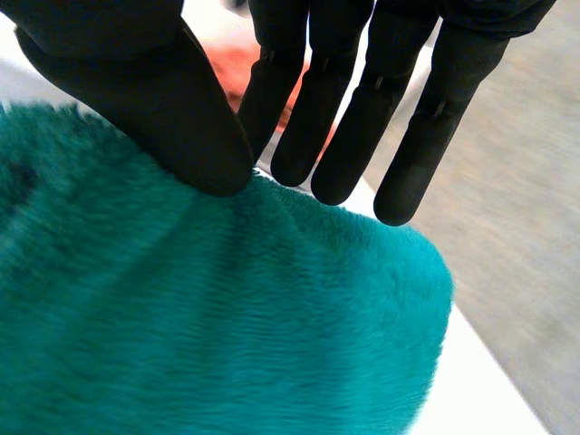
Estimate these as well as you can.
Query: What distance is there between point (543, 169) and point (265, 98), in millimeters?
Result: About 712 mm
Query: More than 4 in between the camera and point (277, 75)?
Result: Yes
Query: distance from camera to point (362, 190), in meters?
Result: About 0.823 m
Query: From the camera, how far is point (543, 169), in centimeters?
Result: About 65.2 cm
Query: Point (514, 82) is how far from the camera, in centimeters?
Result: About 73.8 cm
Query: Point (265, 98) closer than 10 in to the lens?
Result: Yes
